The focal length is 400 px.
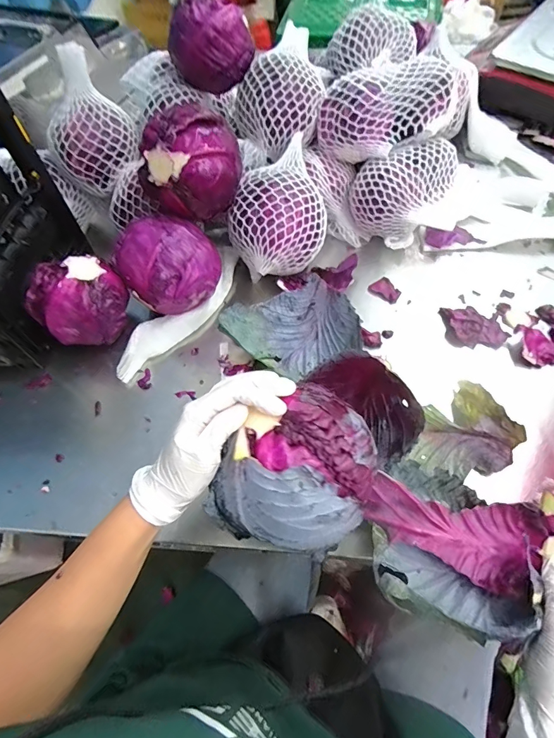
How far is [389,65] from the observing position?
60.6cm

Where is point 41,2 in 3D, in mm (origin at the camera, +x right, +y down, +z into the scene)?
(-795, -1237, 1350)

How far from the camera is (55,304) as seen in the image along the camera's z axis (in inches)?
18.31

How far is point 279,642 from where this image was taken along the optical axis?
46.2 centimetres

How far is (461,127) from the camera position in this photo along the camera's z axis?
0.723 metres

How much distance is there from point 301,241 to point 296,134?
15.7 cm

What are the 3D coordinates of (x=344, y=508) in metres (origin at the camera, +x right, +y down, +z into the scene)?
(0.052, 0.108, 0.310)

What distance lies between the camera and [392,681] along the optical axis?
0.517 meters

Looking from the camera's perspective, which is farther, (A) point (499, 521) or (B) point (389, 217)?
(B) point (389, 217)

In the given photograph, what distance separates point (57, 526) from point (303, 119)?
0.600m

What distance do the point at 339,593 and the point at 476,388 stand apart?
788 mm

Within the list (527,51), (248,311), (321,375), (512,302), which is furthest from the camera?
(527,51)

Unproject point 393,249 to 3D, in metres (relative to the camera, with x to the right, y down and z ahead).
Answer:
(0.178, -0.182, 0.611)

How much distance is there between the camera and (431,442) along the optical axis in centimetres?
45.3

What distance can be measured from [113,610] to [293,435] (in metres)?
0.205

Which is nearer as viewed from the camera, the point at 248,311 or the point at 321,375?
the point at 321,375

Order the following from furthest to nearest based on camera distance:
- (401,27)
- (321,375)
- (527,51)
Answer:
1. (527,51)
2. (401,27)
3. (321,375)

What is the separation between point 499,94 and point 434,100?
31.3 centimetres

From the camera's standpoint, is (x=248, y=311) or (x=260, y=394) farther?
(x=248, y=311)

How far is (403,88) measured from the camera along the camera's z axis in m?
0.535

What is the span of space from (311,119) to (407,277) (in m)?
0.261

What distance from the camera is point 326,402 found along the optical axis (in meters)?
0.339

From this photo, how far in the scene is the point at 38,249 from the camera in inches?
21.49
